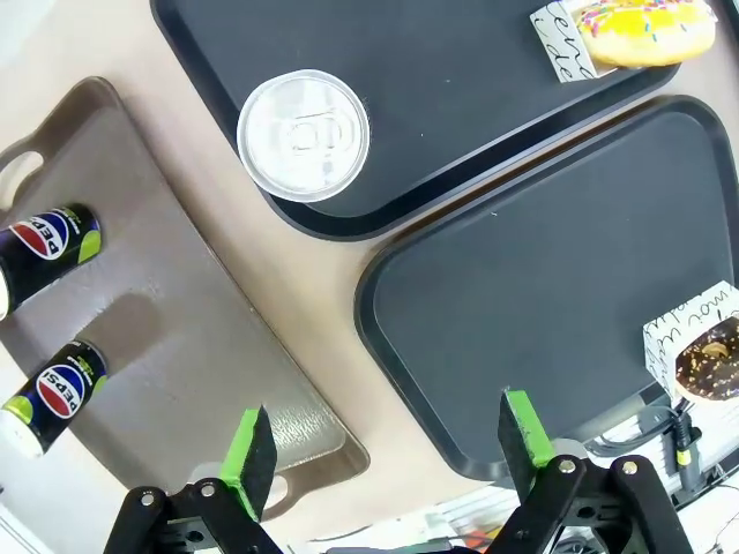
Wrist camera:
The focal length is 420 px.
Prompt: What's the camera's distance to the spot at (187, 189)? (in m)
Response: 0.274 metres

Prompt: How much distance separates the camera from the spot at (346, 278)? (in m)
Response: 0.299 metres

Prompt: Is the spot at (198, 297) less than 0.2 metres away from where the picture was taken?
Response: No

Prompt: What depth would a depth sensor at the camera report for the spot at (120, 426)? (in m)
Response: 0.365 metres

